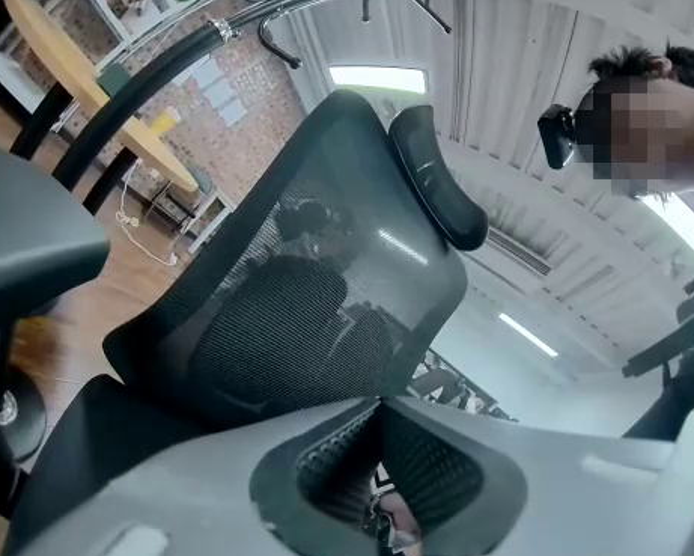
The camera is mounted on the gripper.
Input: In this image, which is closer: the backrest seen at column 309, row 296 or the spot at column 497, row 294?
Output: The backrest seen at column 309, row 296 is closer.
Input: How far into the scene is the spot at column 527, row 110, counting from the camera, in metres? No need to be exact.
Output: The spot at column 527, row 110 sits about 1.23 metres away.
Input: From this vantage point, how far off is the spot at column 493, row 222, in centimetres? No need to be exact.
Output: Looks like 249 centimetres.
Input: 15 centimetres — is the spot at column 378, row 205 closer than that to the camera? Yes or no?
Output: no
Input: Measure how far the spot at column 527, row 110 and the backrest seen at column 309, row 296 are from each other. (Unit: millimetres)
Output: approx 2214 millimetres
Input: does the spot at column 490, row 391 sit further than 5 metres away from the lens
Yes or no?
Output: no
